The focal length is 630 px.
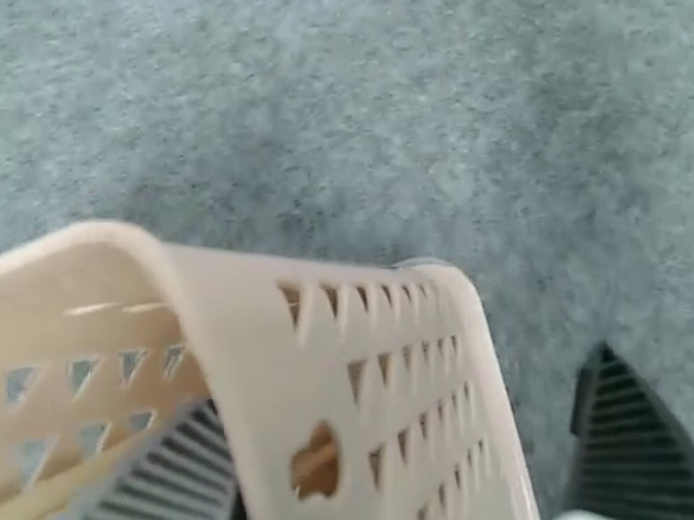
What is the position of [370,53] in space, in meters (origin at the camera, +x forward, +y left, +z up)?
(0.308, -0.012, 0.102)

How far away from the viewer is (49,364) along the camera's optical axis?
0.139 meters

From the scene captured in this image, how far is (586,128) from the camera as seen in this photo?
11.96 inches

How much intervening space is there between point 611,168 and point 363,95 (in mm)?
123

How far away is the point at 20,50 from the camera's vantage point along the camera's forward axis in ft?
0.968

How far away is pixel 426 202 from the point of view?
0.930 feet

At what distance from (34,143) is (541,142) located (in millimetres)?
232

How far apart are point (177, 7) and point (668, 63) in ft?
0.823

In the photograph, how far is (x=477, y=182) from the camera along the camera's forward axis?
11.37 inches

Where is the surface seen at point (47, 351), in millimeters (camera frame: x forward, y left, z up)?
(136, 64, -19)

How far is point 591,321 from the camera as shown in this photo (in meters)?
0.271

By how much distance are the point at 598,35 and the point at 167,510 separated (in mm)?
323

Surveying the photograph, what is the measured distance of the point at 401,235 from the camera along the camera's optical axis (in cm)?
27.7

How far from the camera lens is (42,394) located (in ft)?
0.464

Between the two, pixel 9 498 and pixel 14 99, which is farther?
pixel 14 99

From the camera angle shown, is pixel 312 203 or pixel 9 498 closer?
pixel 9 498

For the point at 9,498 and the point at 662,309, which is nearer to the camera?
the point at 9,498

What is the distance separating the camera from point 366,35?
1.024 feet

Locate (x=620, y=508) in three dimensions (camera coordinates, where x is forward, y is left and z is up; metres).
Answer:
(0.080, -0.035, -0.031)

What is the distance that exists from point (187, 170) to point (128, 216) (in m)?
0.032

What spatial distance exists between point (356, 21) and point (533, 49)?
0.298 ft
